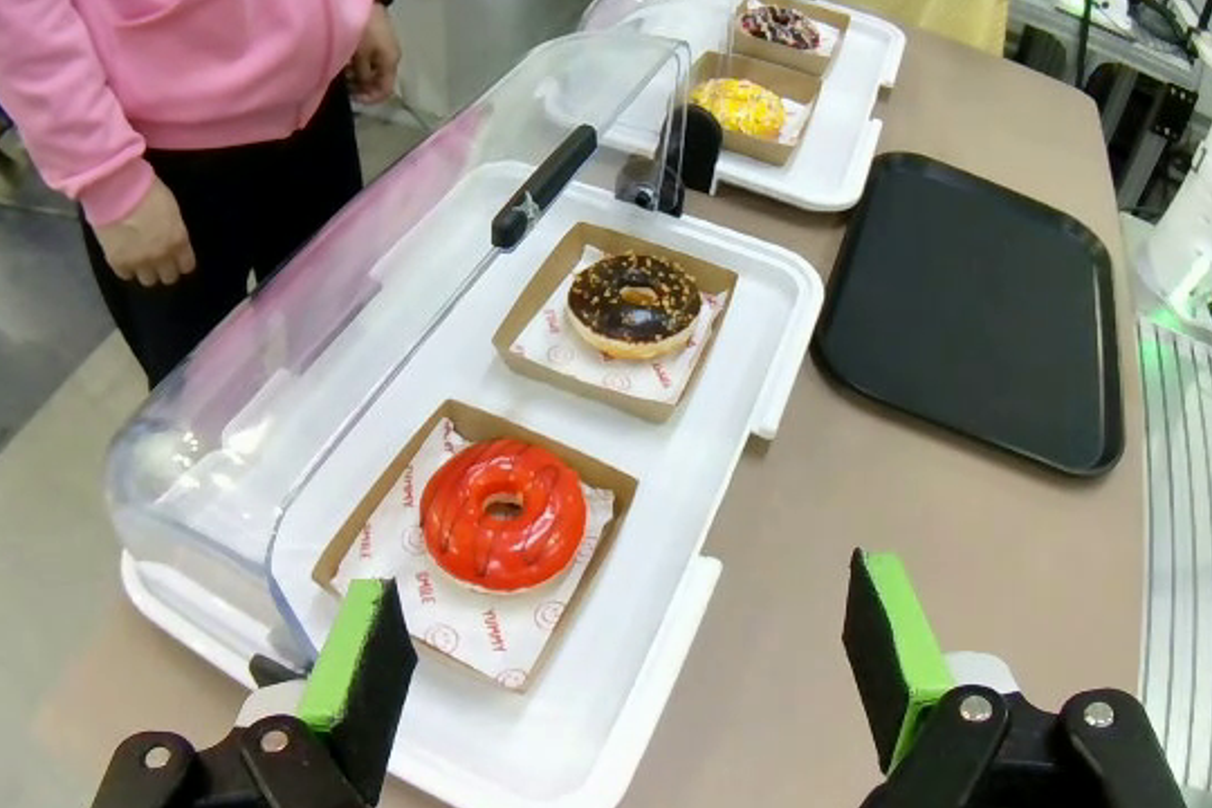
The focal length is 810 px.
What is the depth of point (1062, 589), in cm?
44.6
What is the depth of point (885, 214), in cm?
70.3
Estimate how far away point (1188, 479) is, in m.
0.663
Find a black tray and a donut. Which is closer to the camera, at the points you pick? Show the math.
Black tray: at (970, 315), depth ≈ 61.7 cm
Donut: at (501, 508), depth ≈ 45.5 cm
Depths: 45.5 < 61.7
Closer: donut
